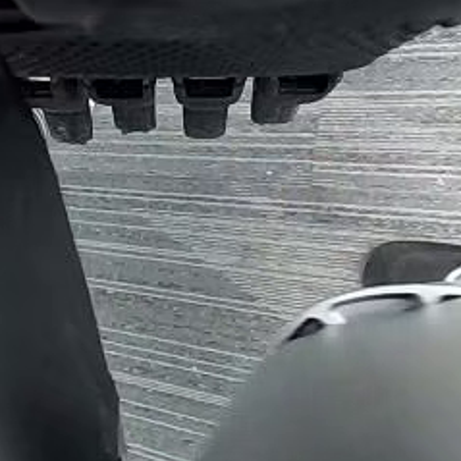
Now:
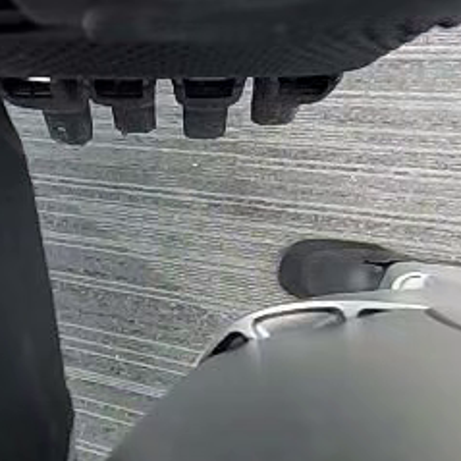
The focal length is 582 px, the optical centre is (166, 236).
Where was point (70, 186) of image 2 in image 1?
[142, 199]
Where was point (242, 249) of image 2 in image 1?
[321, 257]
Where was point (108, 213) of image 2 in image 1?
[181, 224]
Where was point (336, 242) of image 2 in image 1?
[423, 244]
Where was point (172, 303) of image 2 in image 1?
[250, 314]
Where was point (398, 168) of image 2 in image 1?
out of view
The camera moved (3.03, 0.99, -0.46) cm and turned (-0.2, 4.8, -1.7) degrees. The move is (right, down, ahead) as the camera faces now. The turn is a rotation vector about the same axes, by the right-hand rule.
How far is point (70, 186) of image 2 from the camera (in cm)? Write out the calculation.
Same point in image 1: (142, 199)
Lens distortion: small
Without the rotation = (142, 199) rotated by (0.2, -4.8, 1.7) degrees = (94, 195)
Shift in x = 94 − 70 = 24 px
Pixels from centre = 94 − 166 = -72 px
Depth = (focal length × move right − pixels from centre × move ahead) / shift = (582 × 3.03 − (-72) × (-0.46)) / 24 = (1763.46 − 33.12) / 24 = 1730.34 / 24 = 72.1 cm
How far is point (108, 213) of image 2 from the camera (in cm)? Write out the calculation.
Same point in image 1: (181, 224)
Lens distortion: small
Without the rotation = (181, 224) rotated by (0.2, -4.8, 1.7) degrees = (133, 222)
Shift in x = 133 − 108 = 25 px
Pixels from centre = 133 − 166 = -33 px
Depth = (focal length × move right − pixels from centre × move ahead) / shift = (582 × 3.03 − (-33) × (-0.46)) / 25 = (1763.46 − 15.18) / 25 = 1748.28 / 25 = 69.9 cm
